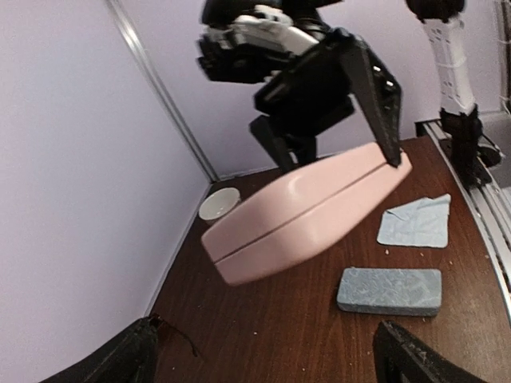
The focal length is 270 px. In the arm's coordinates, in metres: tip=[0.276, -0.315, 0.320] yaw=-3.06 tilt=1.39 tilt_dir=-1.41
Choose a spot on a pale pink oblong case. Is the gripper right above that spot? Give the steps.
Pale pink oblong case: at (307, 209)
Spot straight below the gripper: below the image
Offset right in the image ~ 0.031 m
Offset up in the image ~ 0.026 m
Image right, in the arm's axes = (cos(yaw), sin(yaw)) = (cos(-3.06), sin(-3.06)) = (-0.997, -0.082)
Image up, in the arm's axes = (-sin(yaw), cos(yaw)) = (0.082, -0.997)
Move = offset right * image right + offset up * image up = 0.031 * (-0.997, -0.082) + 0.026 * (0.082, -0.997) = (-0.029, -0.028) m
Goal = tip + move = (0.276, -0.315) + (-0.029, -0.028) = (0.247, -0.343) m
Distance to move = sqrt((-0.029)**2 + (-0.028)**2) = 0.040 m
Lined up (within 0.02 m)? 0.040 >= 0.02, so no
